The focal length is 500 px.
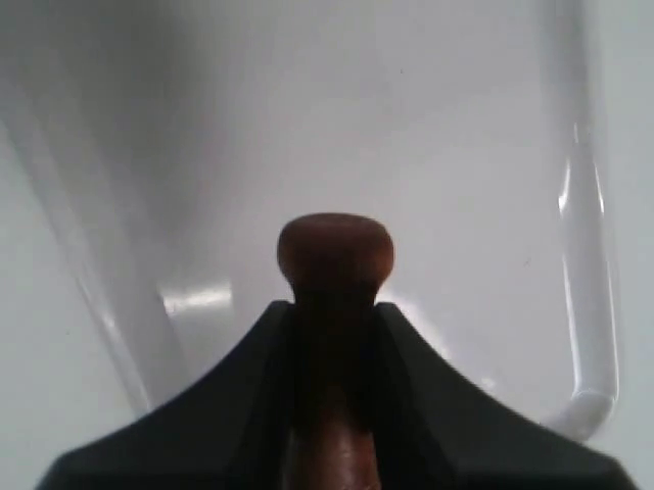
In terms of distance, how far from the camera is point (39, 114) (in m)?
0.156

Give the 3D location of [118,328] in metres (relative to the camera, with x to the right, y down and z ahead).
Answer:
(-0.074, 0.037, 0.180)

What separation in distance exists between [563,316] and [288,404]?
0.690ft

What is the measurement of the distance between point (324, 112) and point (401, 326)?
102mm

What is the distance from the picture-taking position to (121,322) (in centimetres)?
18.0

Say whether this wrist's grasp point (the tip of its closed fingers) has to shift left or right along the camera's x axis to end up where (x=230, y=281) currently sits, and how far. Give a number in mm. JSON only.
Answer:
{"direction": "left", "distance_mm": 37}

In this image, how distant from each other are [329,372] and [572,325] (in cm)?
18.8

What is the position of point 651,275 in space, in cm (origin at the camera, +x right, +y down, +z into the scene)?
(16.4, 2.6, 25.6)

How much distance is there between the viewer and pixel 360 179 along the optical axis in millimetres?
195

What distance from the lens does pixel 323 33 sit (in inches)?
6.95

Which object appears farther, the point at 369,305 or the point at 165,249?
the point at 165,249

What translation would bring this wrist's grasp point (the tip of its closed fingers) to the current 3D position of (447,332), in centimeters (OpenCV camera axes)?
(5.3, 1.5, 10.6)

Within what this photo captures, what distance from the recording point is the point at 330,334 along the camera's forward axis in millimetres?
102

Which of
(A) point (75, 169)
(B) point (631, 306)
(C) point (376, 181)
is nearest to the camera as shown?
(A) point (75, 169)

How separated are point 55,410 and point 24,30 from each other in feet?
0.421

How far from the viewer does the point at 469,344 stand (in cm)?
23.2

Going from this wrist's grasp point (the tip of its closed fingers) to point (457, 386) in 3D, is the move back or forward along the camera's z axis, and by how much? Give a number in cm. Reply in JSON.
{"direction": "back", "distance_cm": 4.2}

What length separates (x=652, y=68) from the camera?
0.225m

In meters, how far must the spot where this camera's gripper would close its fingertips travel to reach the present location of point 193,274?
0.082

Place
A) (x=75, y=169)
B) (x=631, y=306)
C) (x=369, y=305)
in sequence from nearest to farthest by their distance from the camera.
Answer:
1. (x=369, y=305)
2. (x=75, y=169)
3. (x=631, y=306)

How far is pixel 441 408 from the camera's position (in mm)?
71

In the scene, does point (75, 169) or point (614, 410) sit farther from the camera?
point (614, 410)

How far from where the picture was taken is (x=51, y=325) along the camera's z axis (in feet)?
0.567

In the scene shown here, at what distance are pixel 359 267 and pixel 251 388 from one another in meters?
0.037

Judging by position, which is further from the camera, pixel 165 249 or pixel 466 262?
pixel 466 262

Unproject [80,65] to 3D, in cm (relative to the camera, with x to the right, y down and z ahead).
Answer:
(-7.5, -4.9, 15.6)

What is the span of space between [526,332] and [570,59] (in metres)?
0.123
